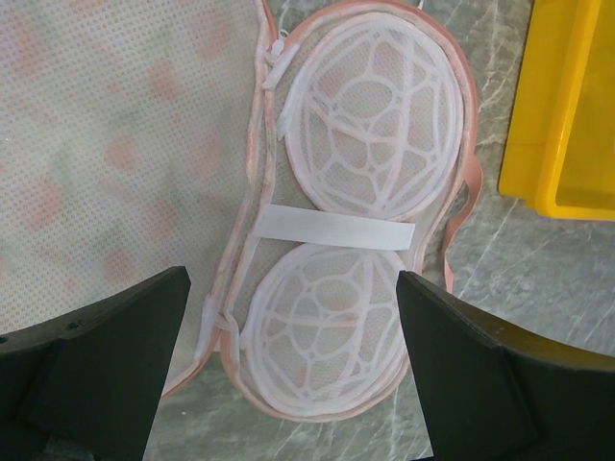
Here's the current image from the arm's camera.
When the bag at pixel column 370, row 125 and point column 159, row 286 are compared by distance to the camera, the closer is point column 159, row 286.
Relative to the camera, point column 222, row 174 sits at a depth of 10 inches.
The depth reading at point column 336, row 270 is 12 inches.
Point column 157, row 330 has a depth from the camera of 5 inches.
